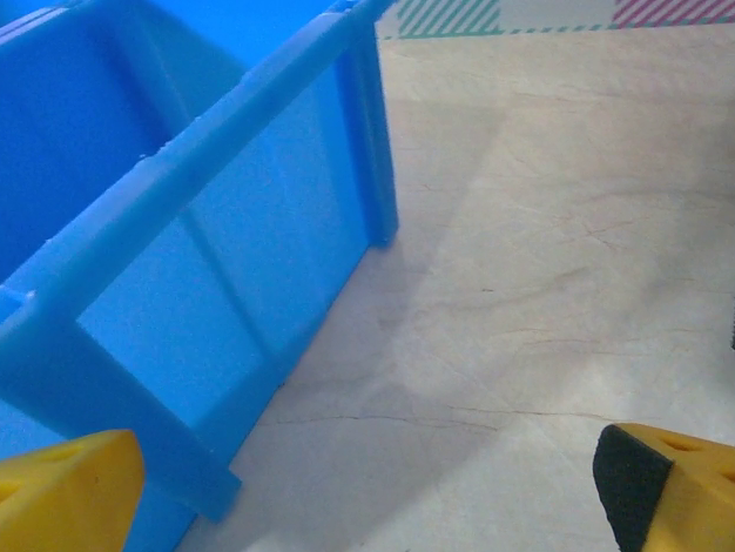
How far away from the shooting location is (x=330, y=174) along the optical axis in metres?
0.174

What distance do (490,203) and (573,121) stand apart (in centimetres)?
9.0

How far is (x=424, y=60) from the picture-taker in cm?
36.0

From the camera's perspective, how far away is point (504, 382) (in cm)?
17.6

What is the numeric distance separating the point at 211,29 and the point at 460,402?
201 mm

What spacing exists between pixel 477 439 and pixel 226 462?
92 mm

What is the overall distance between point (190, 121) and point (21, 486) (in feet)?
0.780

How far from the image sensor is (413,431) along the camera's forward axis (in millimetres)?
169

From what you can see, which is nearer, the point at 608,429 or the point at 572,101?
the point at 608,429

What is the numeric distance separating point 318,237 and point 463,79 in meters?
0.215

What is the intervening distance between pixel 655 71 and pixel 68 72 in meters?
0.339

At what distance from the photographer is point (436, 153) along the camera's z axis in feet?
0.910

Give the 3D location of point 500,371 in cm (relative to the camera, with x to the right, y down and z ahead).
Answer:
(5.2, 3.7, 17.9)

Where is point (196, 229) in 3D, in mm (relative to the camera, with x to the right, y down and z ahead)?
(-44, -12, 118)

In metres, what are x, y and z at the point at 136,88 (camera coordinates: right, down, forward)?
(-0.120, -0.097, 0.236)

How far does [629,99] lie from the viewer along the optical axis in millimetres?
285

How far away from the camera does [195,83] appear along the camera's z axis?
0.245 meters

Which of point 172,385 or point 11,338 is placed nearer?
point 11,338

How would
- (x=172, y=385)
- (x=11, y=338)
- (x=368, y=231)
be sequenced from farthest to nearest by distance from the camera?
(x=368, y=231)
(x=172, y=385)
(x=11, y=338)

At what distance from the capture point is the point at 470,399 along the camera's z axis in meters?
0.173

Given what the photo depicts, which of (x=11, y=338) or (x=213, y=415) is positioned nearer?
(x=11, y=338)

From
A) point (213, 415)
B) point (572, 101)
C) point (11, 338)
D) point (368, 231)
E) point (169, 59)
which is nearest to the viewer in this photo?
point (11, 338)

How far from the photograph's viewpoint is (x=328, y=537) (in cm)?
15.0
